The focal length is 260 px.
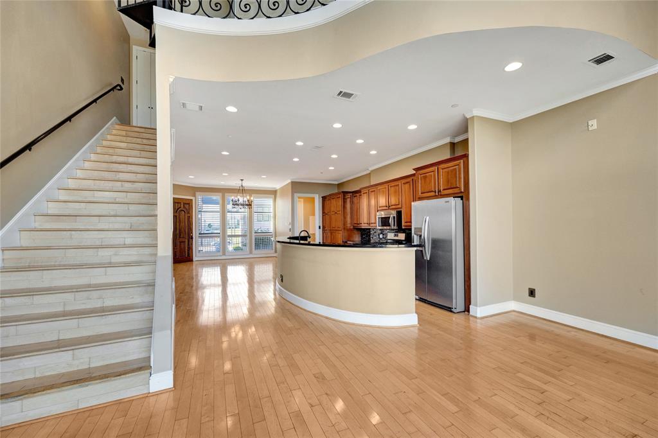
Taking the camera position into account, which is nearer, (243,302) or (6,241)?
(6,241)

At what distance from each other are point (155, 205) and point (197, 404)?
2.67m

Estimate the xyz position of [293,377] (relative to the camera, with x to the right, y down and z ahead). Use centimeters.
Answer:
(-32, 140, 233)

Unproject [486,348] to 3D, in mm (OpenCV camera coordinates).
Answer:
(1702, 1397, 2844)

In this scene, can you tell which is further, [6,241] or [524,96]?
[524,96]

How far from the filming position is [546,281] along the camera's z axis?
3656mm

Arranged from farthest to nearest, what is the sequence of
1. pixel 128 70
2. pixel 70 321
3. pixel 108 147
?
1. pixel 128 70
2. pixel 108 147
3. pixel 70 321

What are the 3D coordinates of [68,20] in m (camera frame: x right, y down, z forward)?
(-3.72, -2.83, 3.76)

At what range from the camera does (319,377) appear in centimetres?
233

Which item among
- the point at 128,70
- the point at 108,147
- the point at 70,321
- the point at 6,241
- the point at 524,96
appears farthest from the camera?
the point at 128,70

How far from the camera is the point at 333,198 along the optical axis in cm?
858

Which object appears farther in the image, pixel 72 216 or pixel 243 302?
pixel 243 302

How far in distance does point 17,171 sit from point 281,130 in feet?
10.3

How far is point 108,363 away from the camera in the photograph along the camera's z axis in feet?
7.17

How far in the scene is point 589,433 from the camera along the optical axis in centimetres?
170

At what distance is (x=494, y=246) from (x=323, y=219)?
6045 mm

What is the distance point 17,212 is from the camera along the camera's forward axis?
2.84 m

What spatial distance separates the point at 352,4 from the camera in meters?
2.65

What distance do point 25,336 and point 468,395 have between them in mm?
3575

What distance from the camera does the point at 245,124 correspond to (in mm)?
4148

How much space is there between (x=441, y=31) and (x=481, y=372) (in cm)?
302

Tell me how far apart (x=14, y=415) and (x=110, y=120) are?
17.0 ft

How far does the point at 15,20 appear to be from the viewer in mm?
2734
